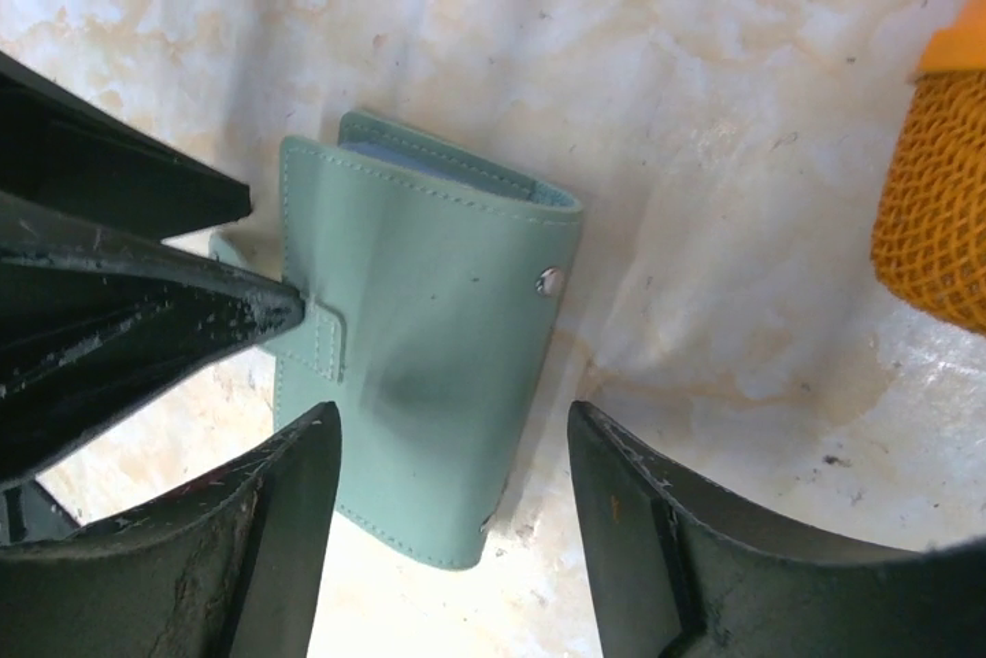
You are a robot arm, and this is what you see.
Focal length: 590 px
The Euclidean distance from the gripper fingertips to the card holder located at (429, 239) is 4.5 centimetres.
